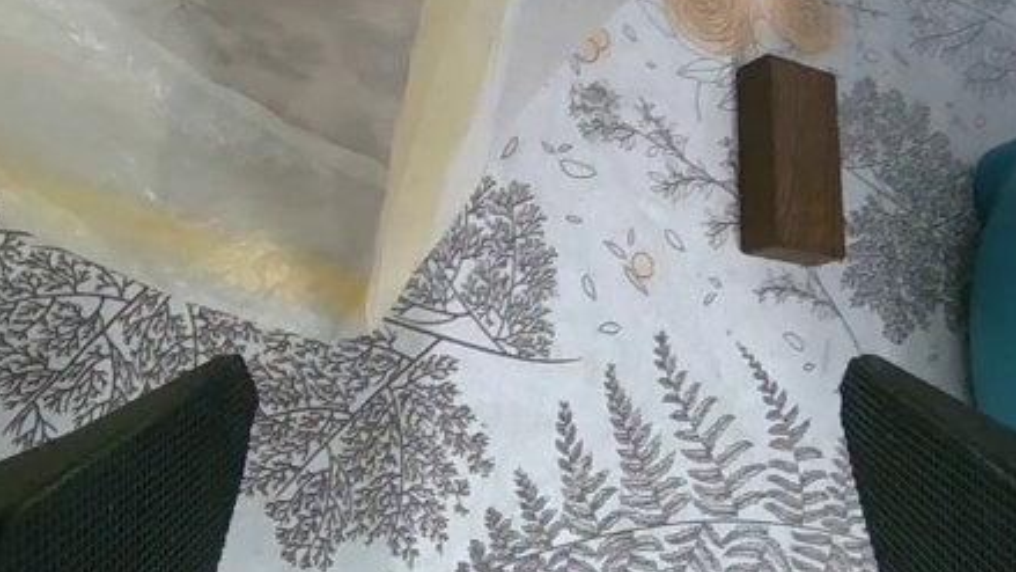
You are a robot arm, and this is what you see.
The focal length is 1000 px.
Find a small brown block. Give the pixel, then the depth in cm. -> column 790, row 158, 29.5 centimetres
